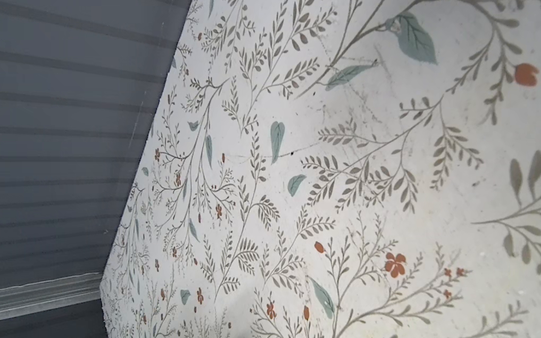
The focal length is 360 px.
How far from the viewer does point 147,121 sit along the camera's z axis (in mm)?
582

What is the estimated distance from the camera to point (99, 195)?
2.262 ft

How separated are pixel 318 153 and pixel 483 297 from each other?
0.433 feet

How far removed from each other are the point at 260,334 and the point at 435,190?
0.208 meters

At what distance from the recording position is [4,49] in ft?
1.414

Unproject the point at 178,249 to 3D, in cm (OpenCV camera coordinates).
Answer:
(-11.1, 9.6, 46.2)

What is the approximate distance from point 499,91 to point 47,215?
0.727 m

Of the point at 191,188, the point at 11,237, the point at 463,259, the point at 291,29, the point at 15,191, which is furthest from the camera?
the point at 11,237

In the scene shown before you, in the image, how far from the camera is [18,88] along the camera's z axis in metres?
0.472

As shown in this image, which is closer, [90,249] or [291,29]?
[291,29]

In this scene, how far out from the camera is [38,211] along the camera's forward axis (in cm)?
66.2

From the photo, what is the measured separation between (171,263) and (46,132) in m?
0.240

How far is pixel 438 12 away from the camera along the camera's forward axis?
0.170 m

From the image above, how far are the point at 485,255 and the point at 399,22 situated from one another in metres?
0.120

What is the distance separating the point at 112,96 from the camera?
1.725ft

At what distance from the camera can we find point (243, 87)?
324mm

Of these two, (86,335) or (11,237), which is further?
(86,335)

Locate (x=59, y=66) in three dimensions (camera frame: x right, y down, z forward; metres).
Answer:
(-0.239, -0.109, 0.465)

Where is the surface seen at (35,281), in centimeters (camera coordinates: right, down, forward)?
(-50.6, 23.5, 85.3)

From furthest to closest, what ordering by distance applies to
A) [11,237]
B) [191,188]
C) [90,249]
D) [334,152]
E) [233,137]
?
[90,249]
[11,237]
[191,188]
[233,137]
[334,152]

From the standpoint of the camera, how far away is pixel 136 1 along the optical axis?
43.6 cm

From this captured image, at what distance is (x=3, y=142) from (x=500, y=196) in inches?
23.01

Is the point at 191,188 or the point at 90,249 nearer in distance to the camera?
the point at 191,188
